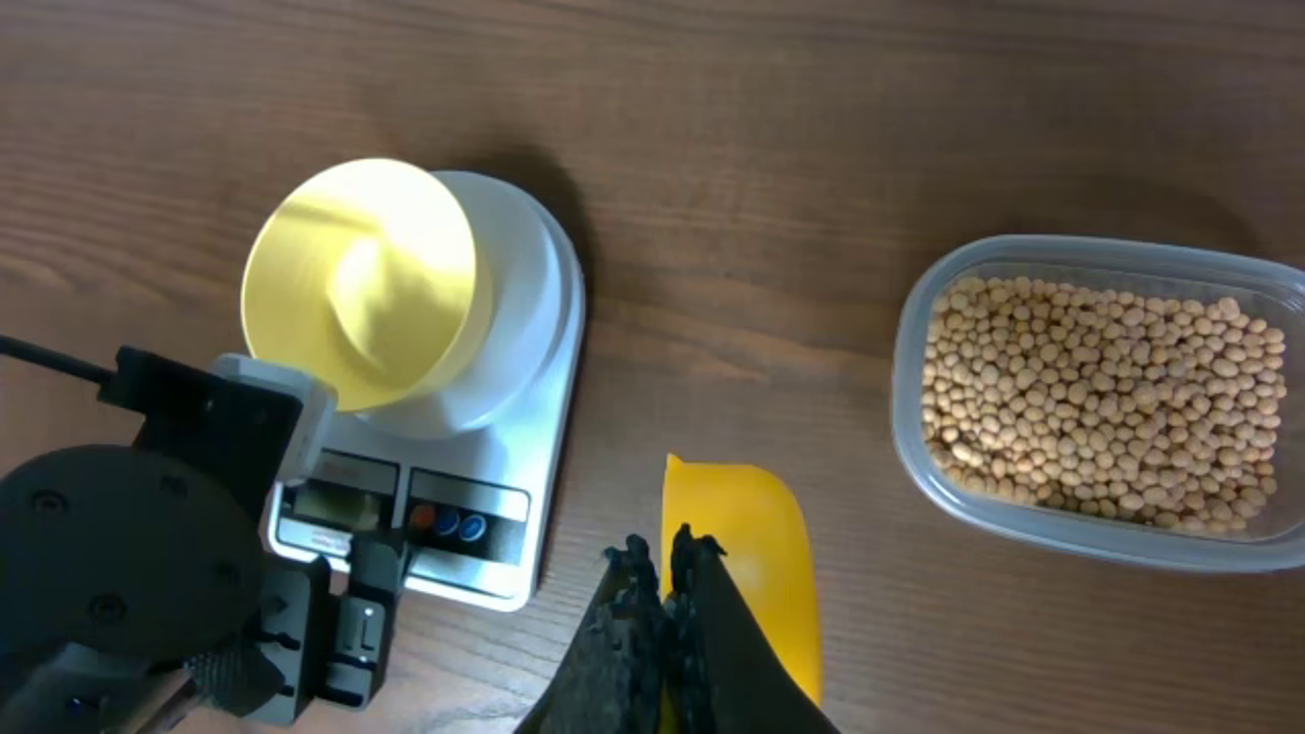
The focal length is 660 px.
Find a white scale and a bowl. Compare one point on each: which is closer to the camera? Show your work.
White scale: at (455, 451), depth ≈ 34.0 cm
Bowl: at (1163, 272), depth ≈ 25.6 cm
Comparison: 25.6 < 34.0
Closer to the camera: bowl
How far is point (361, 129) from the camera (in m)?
0.41
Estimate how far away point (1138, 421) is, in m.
0.26
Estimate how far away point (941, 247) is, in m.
0.34
